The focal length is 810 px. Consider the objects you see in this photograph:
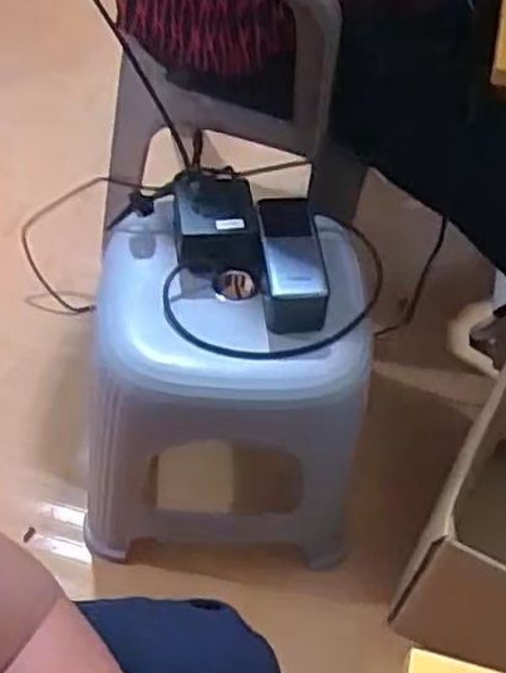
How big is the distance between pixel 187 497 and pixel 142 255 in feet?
0.747

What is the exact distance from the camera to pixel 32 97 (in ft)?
4.310

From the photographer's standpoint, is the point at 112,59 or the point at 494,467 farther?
the point at 112,59

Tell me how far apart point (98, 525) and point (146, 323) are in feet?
0.839

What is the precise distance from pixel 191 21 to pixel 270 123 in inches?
5.39

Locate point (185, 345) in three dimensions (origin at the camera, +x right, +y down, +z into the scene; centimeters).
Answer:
(-5.8, 0.8, 69.2)

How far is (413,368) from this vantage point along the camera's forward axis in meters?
1.056

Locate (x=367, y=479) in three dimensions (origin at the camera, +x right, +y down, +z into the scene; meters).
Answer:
(0.125, 0.156, 0.880)

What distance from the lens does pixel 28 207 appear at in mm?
1097

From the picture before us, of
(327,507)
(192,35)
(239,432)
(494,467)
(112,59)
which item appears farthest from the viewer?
(112,59)

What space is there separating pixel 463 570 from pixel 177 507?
10.50 inches

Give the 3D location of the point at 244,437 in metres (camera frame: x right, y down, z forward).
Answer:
(-0.008, 0.091, 0.720)

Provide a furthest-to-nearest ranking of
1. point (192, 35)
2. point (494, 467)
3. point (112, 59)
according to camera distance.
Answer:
point (112, 59), point (494, 467), point (192, 35)

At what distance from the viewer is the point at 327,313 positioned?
0.709m

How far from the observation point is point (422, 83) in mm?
810

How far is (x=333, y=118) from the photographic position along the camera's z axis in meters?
0.843

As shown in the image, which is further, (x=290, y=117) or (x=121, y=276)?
(x=290, y=117)

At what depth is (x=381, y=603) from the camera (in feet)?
2.718

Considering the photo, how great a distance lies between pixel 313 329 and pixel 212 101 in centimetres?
30.1

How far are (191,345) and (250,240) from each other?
109mm

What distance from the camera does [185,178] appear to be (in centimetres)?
75.9

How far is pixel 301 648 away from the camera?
0.798 m

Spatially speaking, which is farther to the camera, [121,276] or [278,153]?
[278,153]
